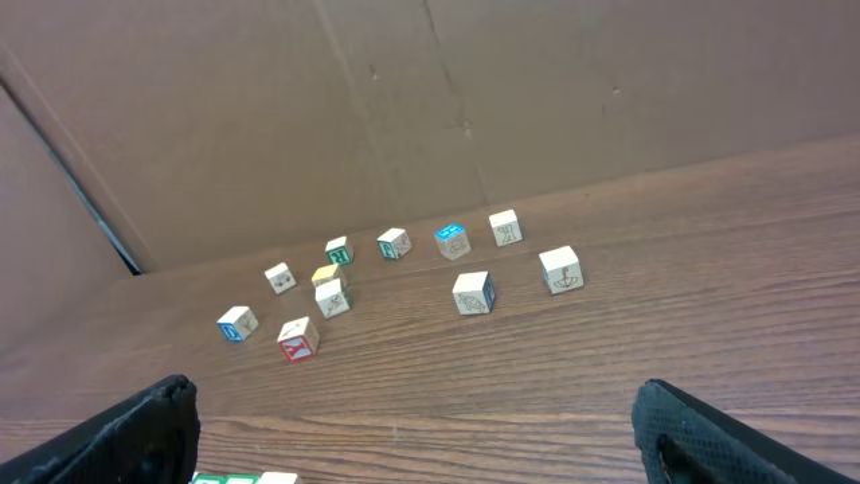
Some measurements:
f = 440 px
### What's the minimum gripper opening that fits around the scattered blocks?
Best guess: 38 millimeters.

